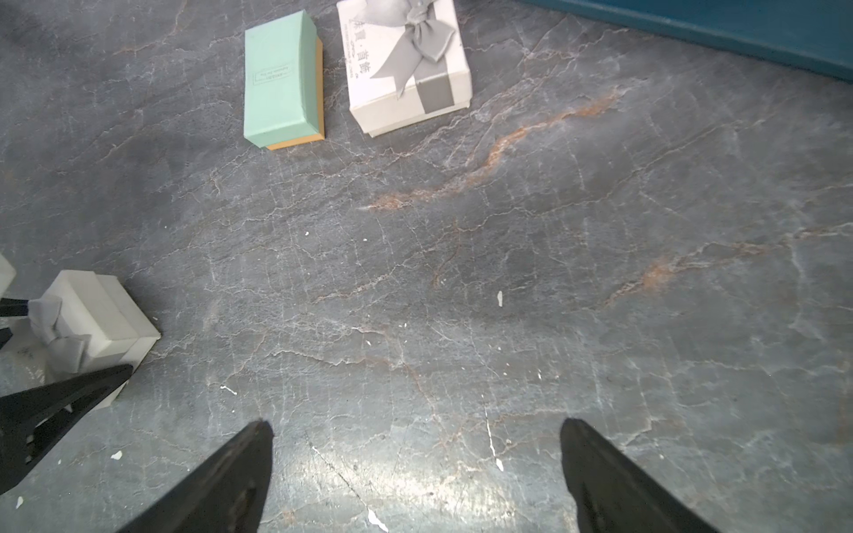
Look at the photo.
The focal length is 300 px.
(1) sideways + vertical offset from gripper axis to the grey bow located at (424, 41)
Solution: 0.2 cm to the right; 11.9 cm up
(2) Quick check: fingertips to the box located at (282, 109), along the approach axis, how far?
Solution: 16.1 cm
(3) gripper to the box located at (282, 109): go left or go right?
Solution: left
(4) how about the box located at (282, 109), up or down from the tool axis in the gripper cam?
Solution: up
